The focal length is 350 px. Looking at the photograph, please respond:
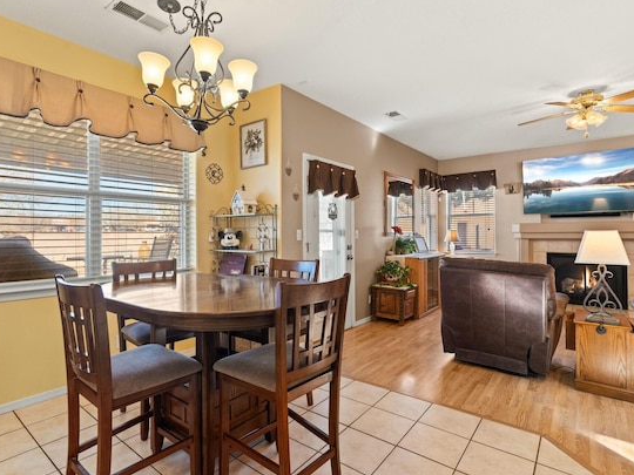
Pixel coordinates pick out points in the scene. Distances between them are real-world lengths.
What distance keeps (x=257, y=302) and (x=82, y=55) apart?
266 cm

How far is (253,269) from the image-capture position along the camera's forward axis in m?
3.65

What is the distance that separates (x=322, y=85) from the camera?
3.62 meters

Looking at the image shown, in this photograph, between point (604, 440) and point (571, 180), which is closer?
point (604, 440)

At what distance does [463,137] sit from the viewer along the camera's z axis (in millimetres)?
5653

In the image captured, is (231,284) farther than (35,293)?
No

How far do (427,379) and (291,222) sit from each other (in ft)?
6.42

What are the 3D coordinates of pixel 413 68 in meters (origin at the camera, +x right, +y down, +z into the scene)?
(0.89, -1.56, 3.30)

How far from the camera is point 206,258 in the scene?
12.3 feet

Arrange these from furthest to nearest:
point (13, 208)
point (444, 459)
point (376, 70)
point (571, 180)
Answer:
point (571, 180) → point (376, 70) → point (13, 208) → point (444, 459)

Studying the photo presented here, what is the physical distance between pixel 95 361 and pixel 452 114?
458 centimetres

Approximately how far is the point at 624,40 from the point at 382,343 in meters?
3.39

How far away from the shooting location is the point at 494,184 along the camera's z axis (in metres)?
6.61

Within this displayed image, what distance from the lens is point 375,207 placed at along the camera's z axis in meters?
5.12

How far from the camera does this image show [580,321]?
2.77 metres

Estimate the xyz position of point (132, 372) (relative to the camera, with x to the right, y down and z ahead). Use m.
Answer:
(-0.81, 0.59, 1.53)

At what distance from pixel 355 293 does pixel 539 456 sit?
2812mm

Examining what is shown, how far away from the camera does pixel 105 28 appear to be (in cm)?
257

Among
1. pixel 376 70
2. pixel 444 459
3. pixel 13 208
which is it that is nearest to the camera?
pixel 444 459

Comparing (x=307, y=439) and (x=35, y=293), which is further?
(x=35, y=293)

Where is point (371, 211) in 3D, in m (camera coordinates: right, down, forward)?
(0.77, -0.36, 5.03)

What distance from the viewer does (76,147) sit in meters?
2.82

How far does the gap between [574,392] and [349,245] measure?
103 inches
